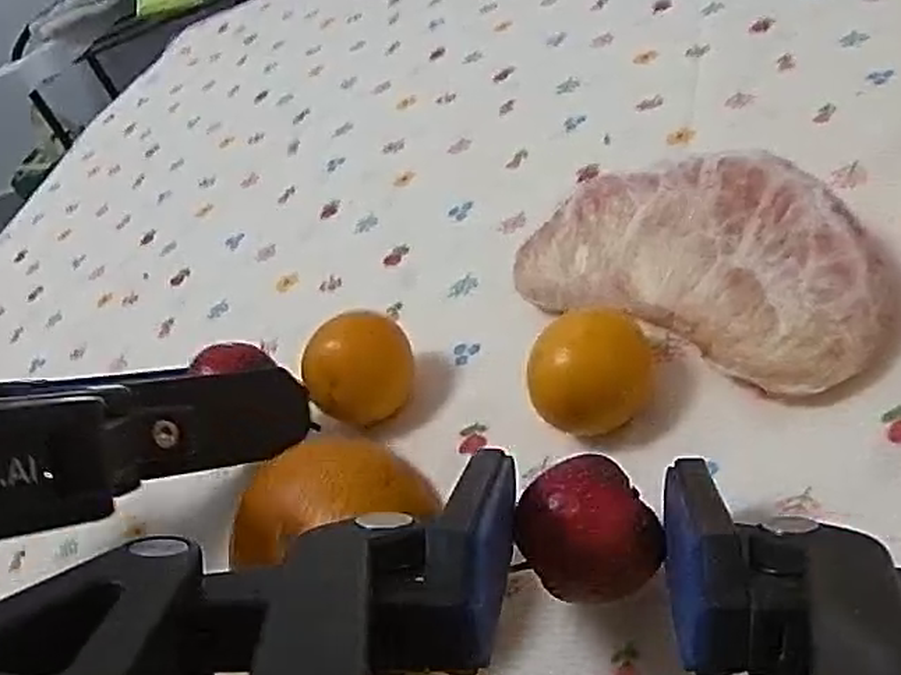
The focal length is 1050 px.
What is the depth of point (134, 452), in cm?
16.8
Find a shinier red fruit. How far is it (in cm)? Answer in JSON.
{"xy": [585, 530], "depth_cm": 12.1}
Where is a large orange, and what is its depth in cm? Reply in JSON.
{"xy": [322, 480], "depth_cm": 16.3}
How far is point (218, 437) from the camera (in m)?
0.192
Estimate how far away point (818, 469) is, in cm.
17.5
